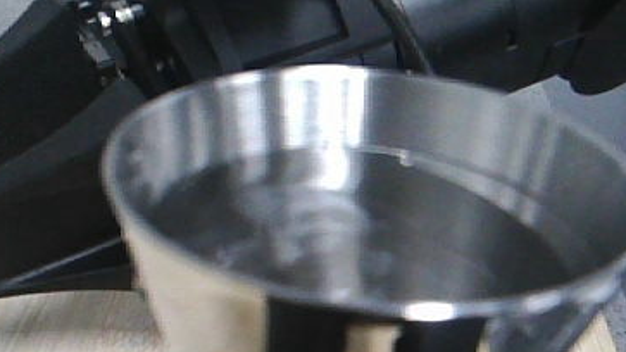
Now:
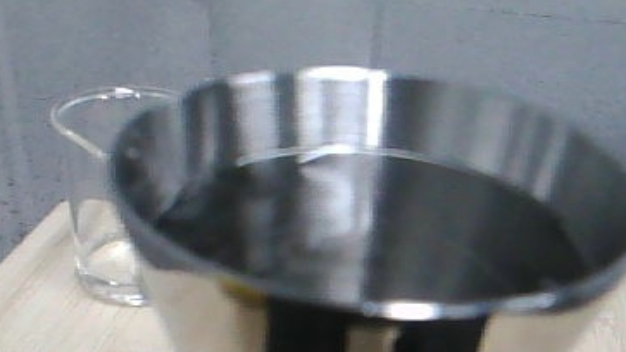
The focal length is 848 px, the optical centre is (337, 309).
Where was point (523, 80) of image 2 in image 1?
hidden
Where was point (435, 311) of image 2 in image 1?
moved
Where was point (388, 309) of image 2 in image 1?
moved
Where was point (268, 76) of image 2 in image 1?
moved
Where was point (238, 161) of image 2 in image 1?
moved
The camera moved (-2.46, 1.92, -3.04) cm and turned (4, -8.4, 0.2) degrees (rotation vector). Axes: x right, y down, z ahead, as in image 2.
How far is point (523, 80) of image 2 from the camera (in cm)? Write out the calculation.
Match in image 1: hidden, so can't triangulate
Depth by eye ≈ 57.3 cm
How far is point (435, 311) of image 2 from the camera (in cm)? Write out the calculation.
Match in image 1: it moved, so can't triangulate
Depth by eye ≈ 6.1 cm
